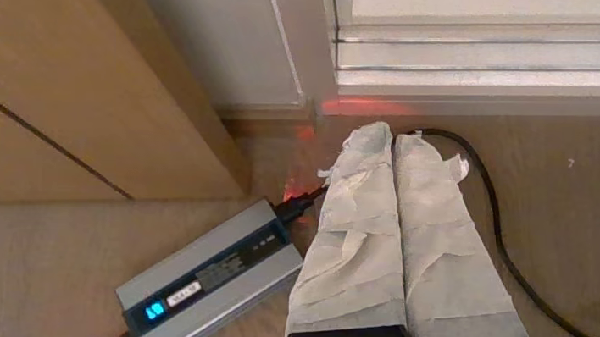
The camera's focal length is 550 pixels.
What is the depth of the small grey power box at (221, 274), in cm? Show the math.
Actual size ≈ 22.1 cm
Edge pixels: (130, 331), (288, 234)
Size in pixels = √((288 - 130)² + (331 - 234)²) = 185 px
Depth = focal length × actual size / size in pixels = 550 × 22.1 / 185 = 65.7 cm
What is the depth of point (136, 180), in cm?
67.6
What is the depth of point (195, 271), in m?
0.675
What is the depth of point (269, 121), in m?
0.766
